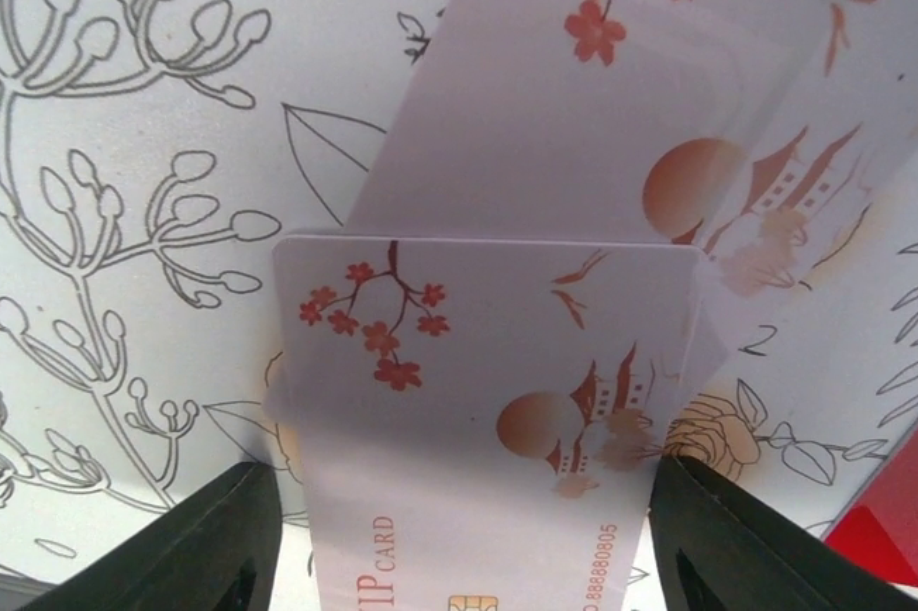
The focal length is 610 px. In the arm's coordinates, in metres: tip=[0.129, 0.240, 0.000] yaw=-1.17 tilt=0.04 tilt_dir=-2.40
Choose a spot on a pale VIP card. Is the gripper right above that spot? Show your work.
Pale VIP card: at (485, 389)
Where the gripper would land: (472, 493)
Gap right in the picture ≈ 0.002 m
Gap up in the picture ≈ 0.021 m
Picture right, in the arm's axes = (cos(yaw), sin(yaw)) = (cos(-1.17), sin(-1.17)) = (0.390, -0.921)
Picture up, in the arm's axes = (-sin(yaw), cos(yaw)) = (0.921, 0.390)
Move = gap right × picture right + gap up × picture up = 0.002 × (0.390, -0.921) + 0.021 × (0.921, 0.390) = (0.020, 0.006) m
New position = tip + move = (0.129, 0.240) + (0.020, 0.006) = (0.149, 0.246) m
Length of the move = √(0.020² + 0.006²) = 0.021 m
Lined up (within 0.02 m)? 0.021 ≥ 0.02, so no
